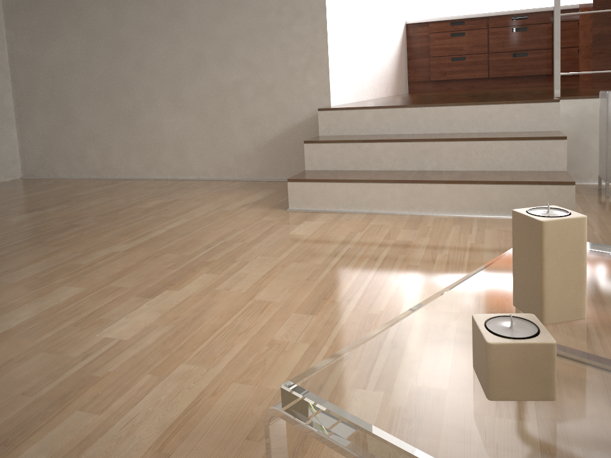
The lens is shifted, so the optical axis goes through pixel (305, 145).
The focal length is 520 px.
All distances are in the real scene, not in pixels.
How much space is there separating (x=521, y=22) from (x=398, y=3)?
4.25 feet

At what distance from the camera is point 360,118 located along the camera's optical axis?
2795 millimetres

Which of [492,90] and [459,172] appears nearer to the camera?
[459,172]

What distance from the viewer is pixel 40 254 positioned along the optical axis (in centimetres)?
196

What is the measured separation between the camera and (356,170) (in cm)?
256

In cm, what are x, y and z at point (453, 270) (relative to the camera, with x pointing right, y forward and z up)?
(44, 156, -37)

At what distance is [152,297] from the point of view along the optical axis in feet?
4.86

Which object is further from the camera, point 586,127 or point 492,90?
point 492,90

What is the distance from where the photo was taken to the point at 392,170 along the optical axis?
2.52 m

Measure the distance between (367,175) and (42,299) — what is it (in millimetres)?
1414

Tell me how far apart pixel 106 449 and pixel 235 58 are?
2.64 meters

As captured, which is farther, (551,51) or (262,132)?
(551,51)

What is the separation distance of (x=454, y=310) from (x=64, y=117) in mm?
3664

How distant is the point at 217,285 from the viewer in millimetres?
1546

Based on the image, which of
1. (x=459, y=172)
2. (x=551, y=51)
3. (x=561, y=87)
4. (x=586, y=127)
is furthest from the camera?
(x=551, y=51)

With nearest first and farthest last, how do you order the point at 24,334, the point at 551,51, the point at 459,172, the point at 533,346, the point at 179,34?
the point at 533,346 < the point at 24,334 < the point at 459,172 < the point at 179,34 < the point at 551,51

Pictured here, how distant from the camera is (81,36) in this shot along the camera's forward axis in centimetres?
366

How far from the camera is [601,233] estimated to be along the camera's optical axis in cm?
185

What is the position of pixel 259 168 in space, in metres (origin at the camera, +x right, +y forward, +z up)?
(-0.29, 3.31, -0.15)

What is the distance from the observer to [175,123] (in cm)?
348

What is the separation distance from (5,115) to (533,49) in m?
4.88

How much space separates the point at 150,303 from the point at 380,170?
1390mm

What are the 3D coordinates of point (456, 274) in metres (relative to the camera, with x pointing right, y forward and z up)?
(0.44, 1.54, -0.38)
